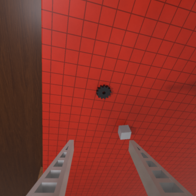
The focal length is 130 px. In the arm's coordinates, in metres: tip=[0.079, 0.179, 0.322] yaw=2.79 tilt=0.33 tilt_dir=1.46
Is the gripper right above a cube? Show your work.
Cube: pixel (124, 132)
Going straight down, the gripper lands at: (87, 61)
Error right in the image ≈ 0.130 m
Error up in the image ≈ -0.238 m
Image right, in the arm's axes = (cos(yaw), sin(yaw)) = (cos(2.79), sin(2.79)) = (-0.939, 0.344)
Image up, in the arm's axes = (-sin(yaw), cos(yaw)) = (-0.344, -0.939)
Move = error right * image right + error up * image up = 0.130 * (-0.939, 0.344) + (-0.238) * (-0.344, -0.939) = (-0.040, 0.268) m
Goal = tip + move = (0.079, 0.179) + (-0.040, 0.268) = (0.039, 0.447) m
Length of the move = sqrt((-0.040)^2 + 0.268^2) = 0.271 m
Lined up (within 0.02 m)? 0.271 >= 0.02, so no
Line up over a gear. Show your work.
Gear: pixel (102, 89)
Going straight down, the gripper lands at: (87, 61)
Error right in the image ≈ 0.045 m
Error up in the image ≈ -0.077 m
Image right, in the arm's axes = (cos(yaw), sin(yaw)) = (cos(2.79), sin(2.79)) = (-0.939, 0.344)
Image up, in the arm's axes = (-sin(yaw), cos(yaw)) = (-0.344, -0.939)
Move = error right * image right + error up * image up = 0.045 * (-0.939, 0.344) + (-0.077) * (-0.344, -0.939) = (-0.016, 0.088) m
Goal = tip + move = (0.079, 0.179) + (-0.016, 0.088) = (0.063, 0.267) m
Length of the move = sqrt((-0.016)^2 + 0.088^2) = 0.089 m
Already lined up (within 0.02 m)? 0.089 >= 0.02, so no
